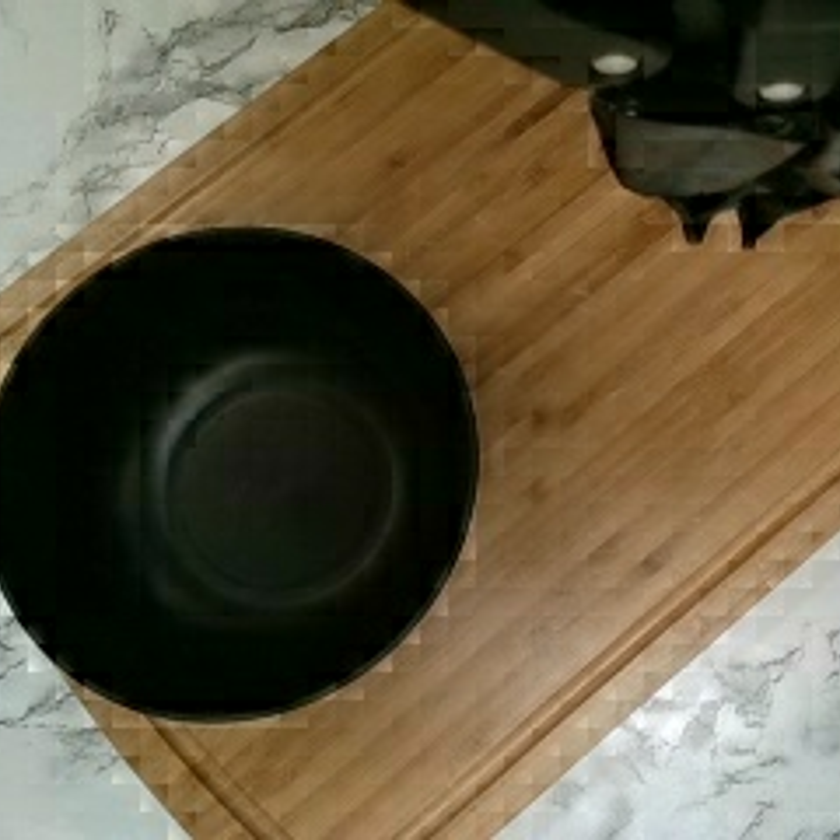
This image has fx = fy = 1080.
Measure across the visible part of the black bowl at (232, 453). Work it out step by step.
True size ~ 16.7 cm
Edges: (231, 232), (231, 719)
Apparent size = 719 - 232 = 487 px
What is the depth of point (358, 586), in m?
0.418
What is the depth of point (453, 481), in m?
0.394
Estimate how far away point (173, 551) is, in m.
0.422
